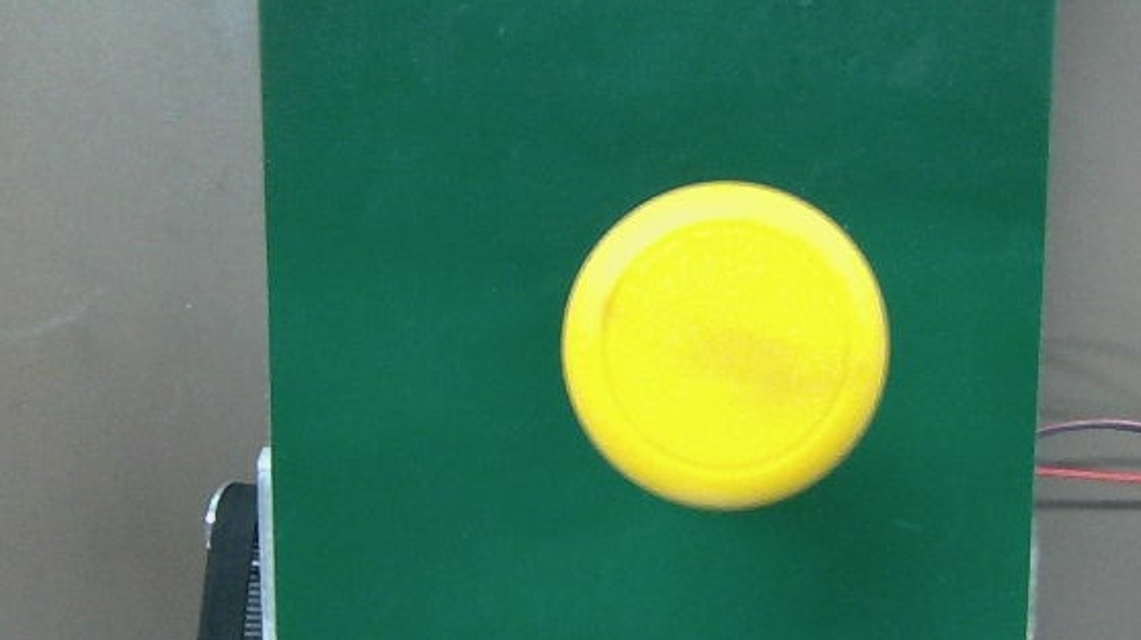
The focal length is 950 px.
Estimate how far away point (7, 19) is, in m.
0.250
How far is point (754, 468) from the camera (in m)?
0.140
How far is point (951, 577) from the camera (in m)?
0.183
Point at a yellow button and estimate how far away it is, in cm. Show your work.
Pixel: (727, 329)
Edges: (563, 345), (887, 345)
Size in pixels = 887 - 563 = 324 px
Real size ≈ 4.8 cm
Depth = focal length · real size / size in pixels = 950 · 4.8 / 324 = 14.1 cm
